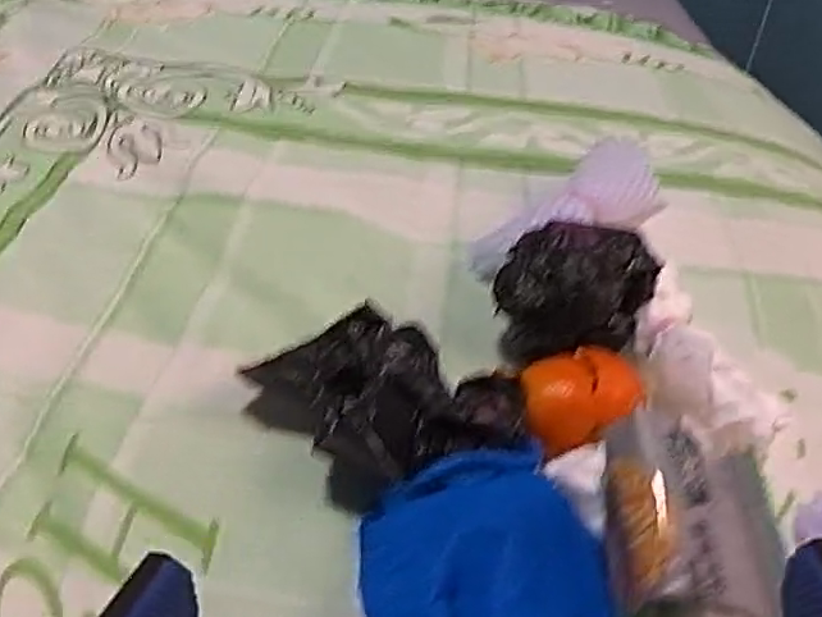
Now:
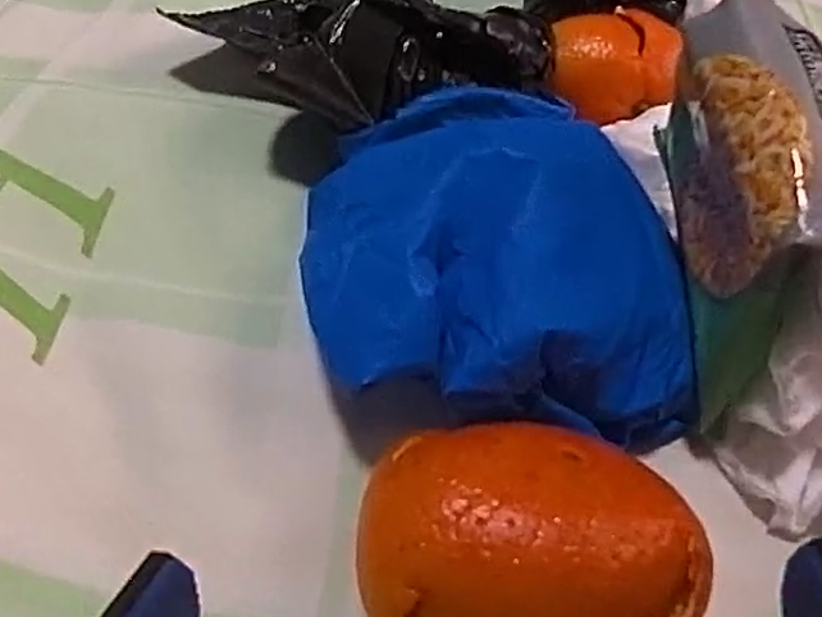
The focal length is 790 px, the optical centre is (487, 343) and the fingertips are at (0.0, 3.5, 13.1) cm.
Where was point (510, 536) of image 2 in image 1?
out of view
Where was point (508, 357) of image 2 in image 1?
out of view
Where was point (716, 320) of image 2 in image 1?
out of view
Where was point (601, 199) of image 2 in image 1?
[551, 547]
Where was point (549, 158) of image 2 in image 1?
[517, 523]
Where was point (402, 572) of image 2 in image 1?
out of view
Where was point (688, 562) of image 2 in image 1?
out of view
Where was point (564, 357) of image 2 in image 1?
out of view
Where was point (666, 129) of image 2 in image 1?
[601, 479]
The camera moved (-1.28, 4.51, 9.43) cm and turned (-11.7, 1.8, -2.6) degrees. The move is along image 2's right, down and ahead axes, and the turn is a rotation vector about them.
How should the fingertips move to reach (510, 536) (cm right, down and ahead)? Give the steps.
In image 1: out of view, so can't triangulate
Estimated depth ≈ 11.9 cm
Right of the camera = (x - centre x) · depth / focal length = (510 - 487) · 11.9 / 790 = 0.3 cm
Down from the camera = (y - centre y) · depth / focal length = (536 - 343) · 11.9 / 790 = 2.9 cm
From the fingertips = (right, down, depth) - fingertips = (0.3, 2.9, 11.9) - (0.0, 3.5, 13.1) = (0.3, -0.6, -1.2) cm
Between the fingers? yes
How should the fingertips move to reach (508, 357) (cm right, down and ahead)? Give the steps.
In image 1: out of view, so can't triangulate
Estimated depth ≈ 14.2 cm
Right of the camera = (x - centre x) · depth / focal length = (508 - 487) · 14.2 / 790 = 0.4 cm
Down from the camera = (y - centre y) · depth / focal length = (357 - 343) · 14.2 / 790 = 0.3 cm
From the fingertips = (right, down, depth) - fingertips = (0.4, 0.3, 14.2) - (0.0, 3.5, 13.1) = (0.4, -3.2, 1.1) cm
Between the fingers? no
